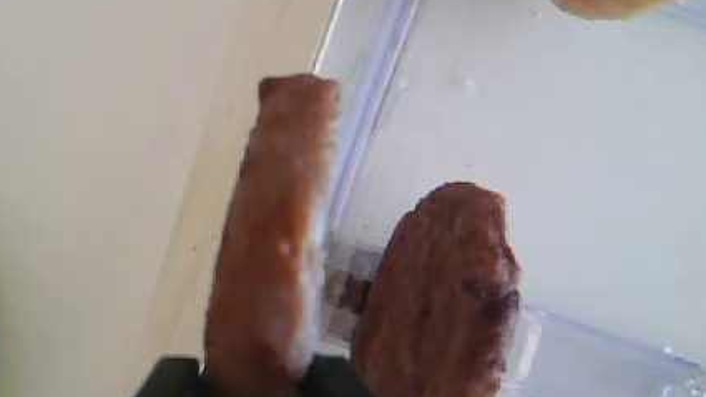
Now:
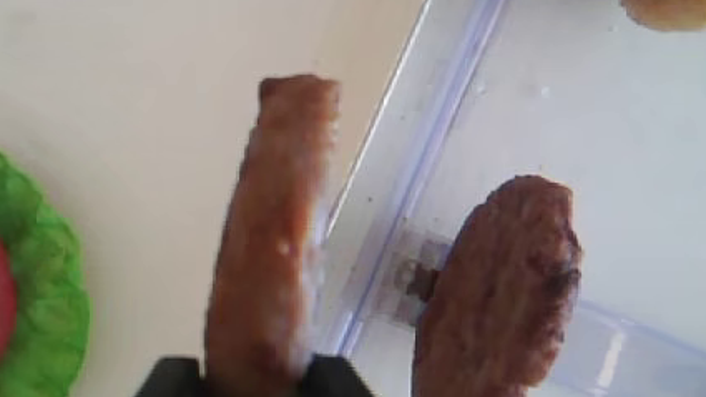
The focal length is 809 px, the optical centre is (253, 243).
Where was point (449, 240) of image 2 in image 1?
[379, 248]
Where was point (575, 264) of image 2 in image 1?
[514, 285]
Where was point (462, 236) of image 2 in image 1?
[393, 246]
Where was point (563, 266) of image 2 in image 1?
[501, 289]
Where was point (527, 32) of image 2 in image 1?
[448, 22]
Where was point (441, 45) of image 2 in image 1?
[359, 40]
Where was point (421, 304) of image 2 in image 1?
[353, 318]
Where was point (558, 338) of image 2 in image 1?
[500, 367]
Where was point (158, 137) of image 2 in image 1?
[57, 155]
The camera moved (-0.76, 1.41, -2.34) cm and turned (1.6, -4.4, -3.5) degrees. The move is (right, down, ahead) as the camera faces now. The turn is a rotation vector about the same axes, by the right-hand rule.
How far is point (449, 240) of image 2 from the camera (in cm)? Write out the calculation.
Match in image 1: (379, 248)
Lens distortion: small
Without the rotation = (379, 248) rotated by (-1.6, 4.4, 3.5) degrees = (442, 281)
Shift in y = 281 - 240 = 41 px
Pixels from centre = 281 - 243 = 38 px
Depth = (focal length * move down - pixels from centre * move ahead) / shift = (809 * 1.41 - 38 * (-2.34)) / 41 = (1140.69 - (-88.92)) / 41 = 1229.61 / 41 = 30.0 cm
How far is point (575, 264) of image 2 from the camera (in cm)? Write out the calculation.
Match in image 1: (514, 285)
Lens distortion: small
Without the rotation = (514, 285) rotated by (-1.6, 4.4, 3.5) degrees = (581, 327)
Shift in y = 327 - 264 = 63 px
Pixels from centre = 327 - 243 = 84 px
Depth = (focal length * move down - pixels from centre * move ahead) / shift = (809 * 1.41 - 84 * (-2.34)) / 63 = (1140.69 - (-196.56)) / 63 = 1337.25 / 63 = 21.2 cm
